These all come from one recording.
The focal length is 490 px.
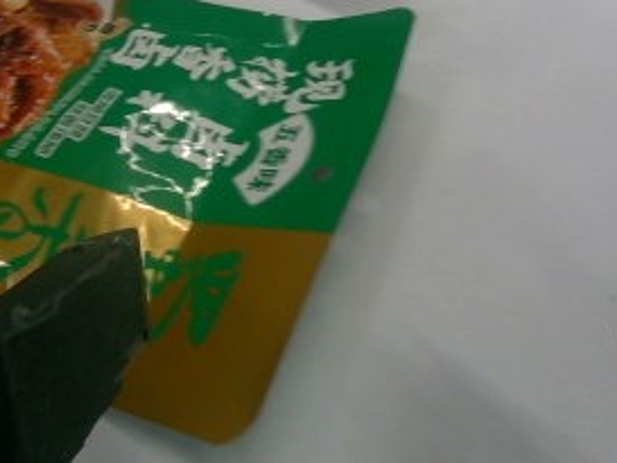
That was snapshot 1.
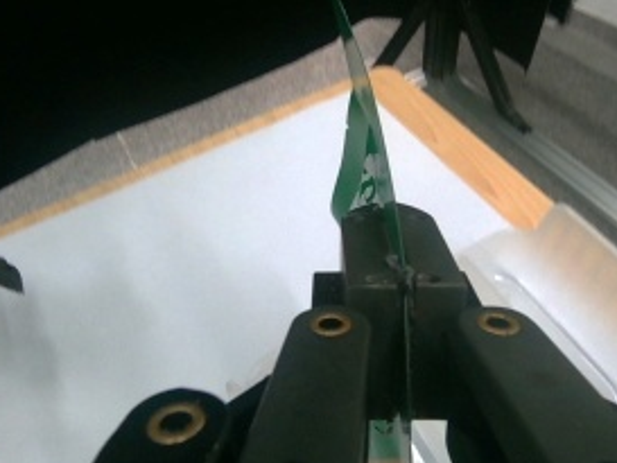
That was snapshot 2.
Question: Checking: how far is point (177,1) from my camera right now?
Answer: ~46.5 inches

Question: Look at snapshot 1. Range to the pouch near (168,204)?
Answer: ~6.5 inches

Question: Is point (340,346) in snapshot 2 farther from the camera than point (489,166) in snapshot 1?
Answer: Nope

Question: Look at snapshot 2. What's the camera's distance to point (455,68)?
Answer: ~62.1 inches

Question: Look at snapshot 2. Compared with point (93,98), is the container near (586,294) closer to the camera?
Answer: Yep

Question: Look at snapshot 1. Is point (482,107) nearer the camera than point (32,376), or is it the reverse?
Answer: Point (32,376)

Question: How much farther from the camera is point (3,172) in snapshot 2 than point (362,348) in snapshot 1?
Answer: 44.3 inches

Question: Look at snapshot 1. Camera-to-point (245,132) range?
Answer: ~7.1 inches

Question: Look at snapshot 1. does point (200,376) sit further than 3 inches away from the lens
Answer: Yep

